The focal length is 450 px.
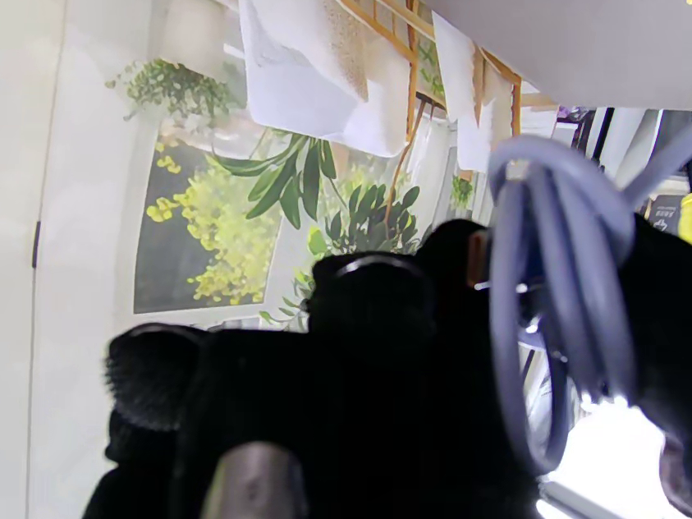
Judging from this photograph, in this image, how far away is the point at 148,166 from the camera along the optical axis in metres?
0.42

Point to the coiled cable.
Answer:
(556,305)

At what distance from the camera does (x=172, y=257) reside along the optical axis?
1.505ft

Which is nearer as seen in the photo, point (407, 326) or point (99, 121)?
point (407, 326)

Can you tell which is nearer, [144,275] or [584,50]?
[144,275]

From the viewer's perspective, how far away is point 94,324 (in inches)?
16.05

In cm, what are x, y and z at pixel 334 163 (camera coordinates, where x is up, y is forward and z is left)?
(13.2, 62.2, 1.7)

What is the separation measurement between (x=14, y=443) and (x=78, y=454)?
6.1 centimetres

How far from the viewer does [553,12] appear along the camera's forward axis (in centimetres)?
53.8

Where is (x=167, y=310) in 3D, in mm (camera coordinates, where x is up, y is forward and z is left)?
(-54, 467, 191)

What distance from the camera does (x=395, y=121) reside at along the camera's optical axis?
68.7cm

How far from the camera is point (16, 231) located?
341 mm

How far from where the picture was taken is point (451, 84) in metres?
0.71

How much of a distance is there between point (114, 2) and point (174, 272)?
0.25 meters

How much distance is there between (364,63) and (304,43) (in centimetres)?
11.0

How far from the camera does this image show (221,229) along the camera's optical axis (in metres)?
0.50

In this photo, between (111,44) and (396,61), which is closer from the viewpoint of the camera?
(111,44)

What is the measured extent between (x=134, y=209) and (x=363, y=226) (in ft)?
1.22
